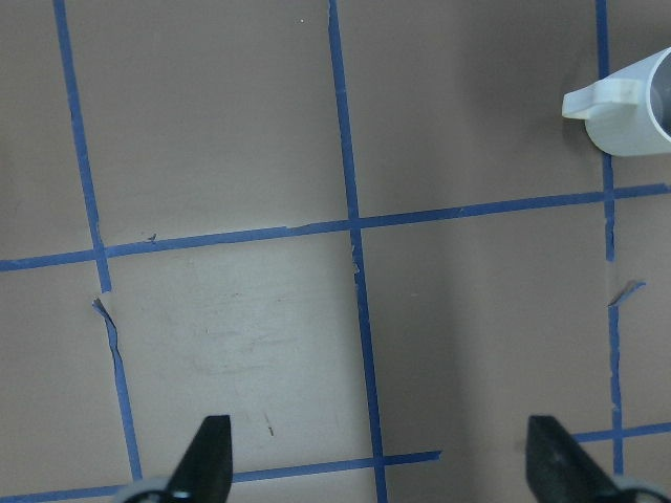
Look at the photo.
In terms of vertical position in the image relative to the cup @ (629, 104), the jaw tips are further down.
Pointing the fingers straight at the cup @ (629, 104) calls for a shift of 20.4 centimeters to the right and 14.7 centimeters up.
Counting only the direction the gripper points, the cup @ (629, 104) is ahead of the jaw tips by 21.5 centimeters.
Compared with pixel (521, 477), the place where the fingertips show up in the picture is higher.
